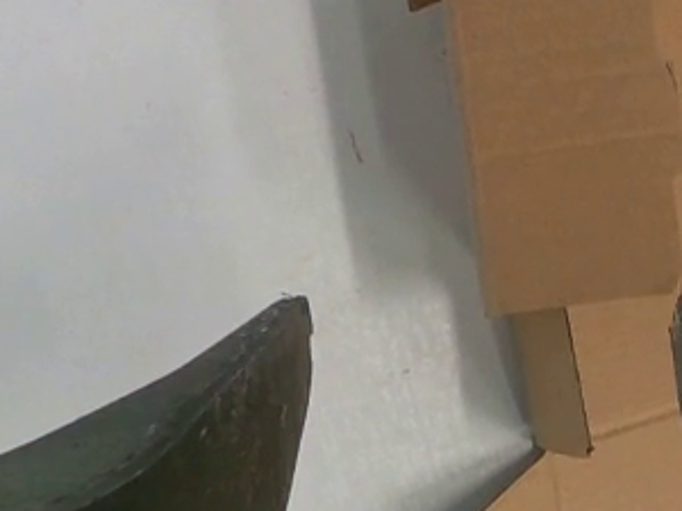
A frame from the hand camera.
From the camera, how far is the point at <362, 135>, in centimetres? Around 25.7 cm
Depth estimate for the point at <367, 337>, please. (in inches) Around 10.1 in
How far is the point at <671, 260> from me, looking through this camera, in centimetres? Around 21.4 cm
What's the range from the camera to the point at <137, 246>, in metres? Around 0.239 m
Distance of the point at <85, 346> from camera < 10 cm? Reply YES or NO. NO
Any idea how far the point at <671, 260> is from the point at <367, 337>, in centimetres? Around 8.9 cm
